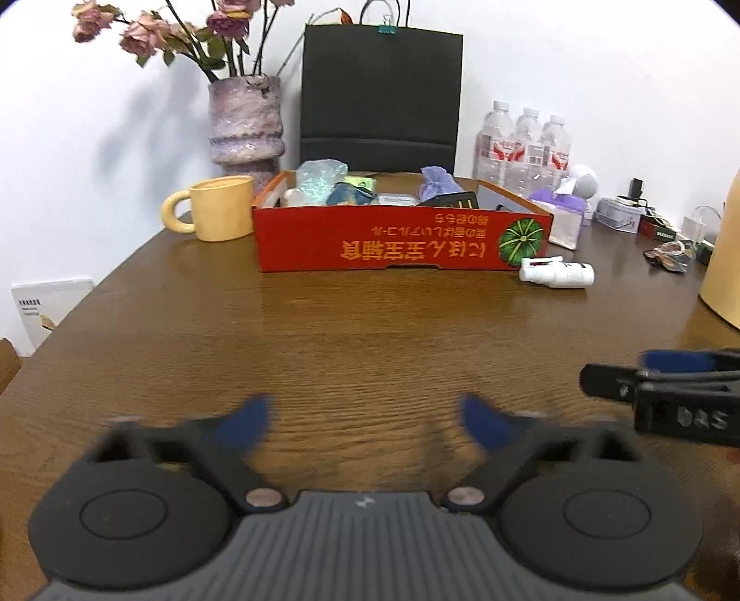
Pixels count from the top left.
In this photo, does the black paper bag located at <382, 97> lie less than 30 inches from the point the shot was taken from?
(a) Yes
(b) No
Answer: a
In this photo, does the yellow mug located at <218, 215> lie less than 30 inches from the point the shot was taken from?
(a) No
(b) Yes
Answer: b
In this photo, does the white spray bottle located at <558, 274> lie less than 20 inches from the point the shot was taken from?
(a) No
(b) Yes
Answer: b
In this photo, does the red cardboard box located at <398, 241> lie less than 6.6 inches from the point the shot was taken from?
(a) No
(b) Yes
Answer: a
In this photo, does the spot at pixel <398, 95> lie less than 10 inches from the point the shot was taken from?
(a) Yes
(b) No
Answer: b
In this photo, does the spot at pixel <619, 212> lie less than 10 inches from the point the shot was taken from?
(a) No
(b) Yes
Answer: a
